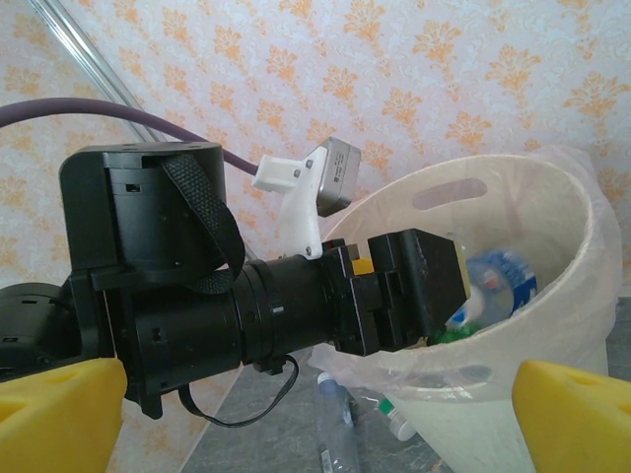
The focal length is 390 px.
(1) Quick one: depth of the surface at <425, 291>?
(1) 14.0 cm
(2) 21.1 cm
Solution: (2)
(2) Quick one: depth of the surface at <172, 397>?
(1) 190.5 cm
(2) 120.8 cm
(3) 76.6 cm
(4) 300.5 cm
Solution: (3)
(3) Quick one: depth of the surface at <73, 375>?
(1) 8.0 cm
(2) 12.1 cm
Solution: (1)
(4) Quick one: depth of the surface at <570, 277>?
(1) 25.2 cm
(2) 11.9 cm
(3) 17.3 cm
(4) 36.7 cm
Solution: (1)
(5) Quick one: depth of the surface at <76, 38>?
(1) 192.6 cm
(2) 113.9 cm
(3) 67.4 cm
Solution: (3)
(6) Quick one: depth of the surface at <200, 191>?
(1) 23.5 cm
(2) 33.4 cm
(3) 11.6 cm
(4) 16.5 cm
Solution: (4)
